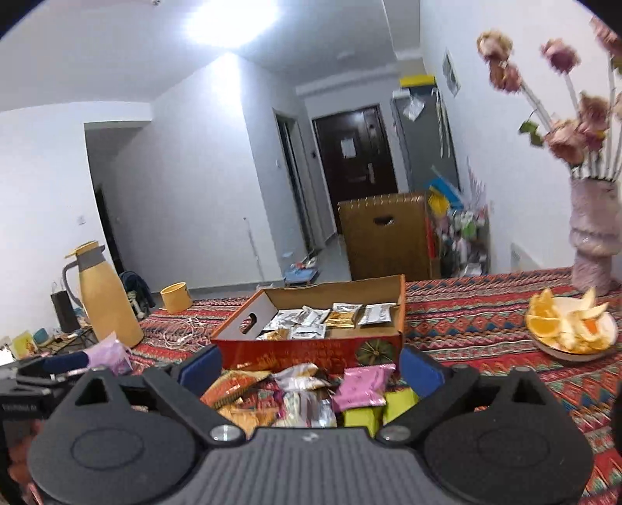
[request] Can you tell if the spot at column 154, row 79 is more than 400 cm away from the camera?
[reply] No.
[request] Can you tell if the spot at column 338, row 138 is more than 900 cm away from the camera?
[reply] No.
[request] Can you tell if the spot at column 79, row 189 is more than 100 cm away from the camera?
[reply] Yes.
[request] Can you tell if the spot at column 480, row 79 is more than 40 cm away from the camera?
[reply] Yes.
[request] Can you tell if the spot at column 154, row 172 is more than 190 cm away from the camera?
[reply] Yes.
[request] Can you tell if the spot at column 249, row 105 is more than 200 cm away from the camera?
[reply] Yes.
